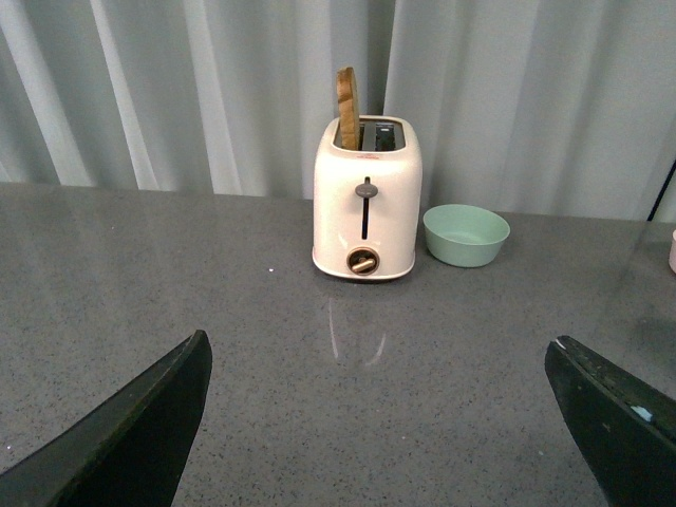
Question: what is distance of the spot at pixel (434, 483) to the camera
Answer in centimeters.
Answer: Approximately 31.9cm

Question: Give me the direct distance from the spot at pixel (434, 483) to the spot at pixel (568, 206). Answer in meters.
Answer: Approximately 0.597m

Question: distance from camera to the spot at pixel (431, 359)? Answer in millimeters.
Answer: Approximately 431mm

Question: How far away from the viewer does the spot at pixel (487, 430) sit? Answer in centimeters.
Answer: Approximately 35.9cm

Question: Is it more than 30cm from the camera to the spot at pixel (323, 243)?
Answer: Yes

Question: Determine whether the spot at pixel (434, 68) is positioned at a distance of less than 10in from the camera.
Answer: No

